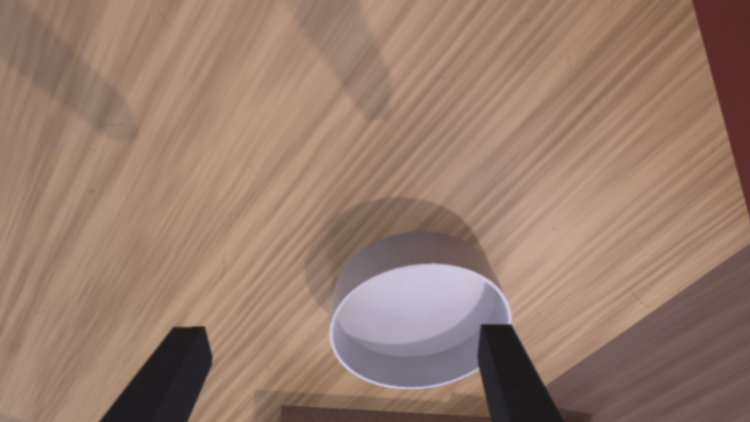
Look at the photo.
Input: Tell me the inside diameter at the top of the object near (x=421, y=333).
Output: 6.4 cm.
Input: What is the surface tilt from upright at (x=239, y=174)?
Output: 90°.
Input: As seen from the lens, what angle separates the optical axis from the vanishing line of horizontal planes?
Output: 56°.
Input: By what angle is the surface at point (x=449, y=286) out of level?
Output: 0°.
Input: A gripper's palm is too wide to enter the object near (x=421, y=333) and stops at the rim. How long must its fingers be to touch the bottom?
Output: 1.4 cm.
